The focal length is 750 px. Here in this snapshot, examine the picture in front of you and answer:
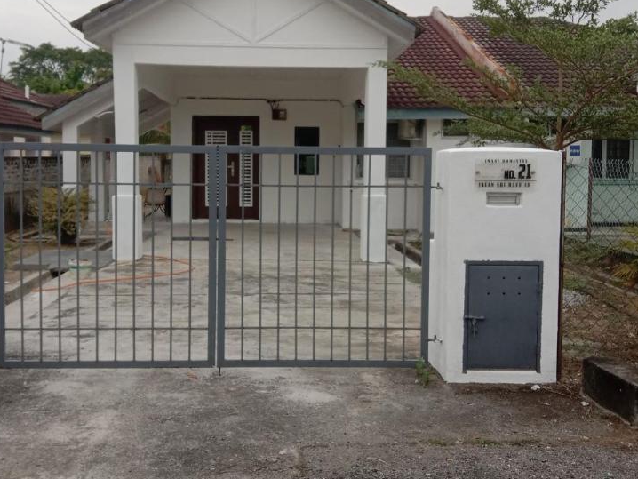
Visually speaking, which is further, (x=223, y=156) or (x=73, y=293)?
(x=73, y=293)

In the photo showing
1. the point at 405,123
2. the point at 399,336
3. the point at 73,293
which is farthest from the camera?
the point at 405,123

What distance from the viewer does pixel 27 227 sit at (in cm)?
1488

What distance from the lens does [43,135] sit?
21.2 meters

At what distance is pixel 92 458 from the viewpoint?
166 inches

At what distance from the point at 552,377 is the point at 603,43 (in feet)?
10.3

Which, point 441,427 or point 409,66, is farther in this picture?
point 409,66

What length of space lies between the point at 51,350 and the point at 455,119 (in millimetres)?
9996

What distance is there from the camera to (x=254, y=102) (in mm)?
15874

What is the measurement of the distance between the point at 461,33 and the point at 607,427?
1420 centimetres

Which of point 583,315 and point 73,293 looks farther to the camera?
point 73,293

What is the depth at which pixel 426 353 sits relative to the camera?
235 inches

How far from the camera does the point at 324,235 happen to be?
13967 mm

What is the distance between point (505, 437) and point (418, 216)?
11.1 meters

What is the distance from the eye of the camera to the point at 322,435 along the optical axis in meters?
4.61

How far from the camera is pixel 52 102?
2558 cm

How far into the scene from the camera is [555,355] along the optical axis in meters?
5.64

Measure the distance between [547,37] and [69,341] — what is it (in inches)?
207

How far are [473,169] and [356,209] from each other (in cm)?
885

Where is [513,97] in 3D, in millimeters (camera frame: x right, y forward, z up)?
(2110, 8155, 1547)

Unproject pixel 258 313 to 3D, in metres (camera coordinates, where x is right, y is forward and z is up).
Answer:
(-0.65, 8.00, -0.78)

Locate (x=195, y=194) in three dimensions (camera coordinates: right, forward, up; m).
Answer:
(-2.61, 15.74, 0.96)

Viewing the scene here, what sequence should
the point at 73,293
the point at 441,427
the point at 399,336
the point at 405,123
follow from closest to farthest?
the point at 441,427 < the point at 399,336 < the point at 73,293 < the point at 405,123
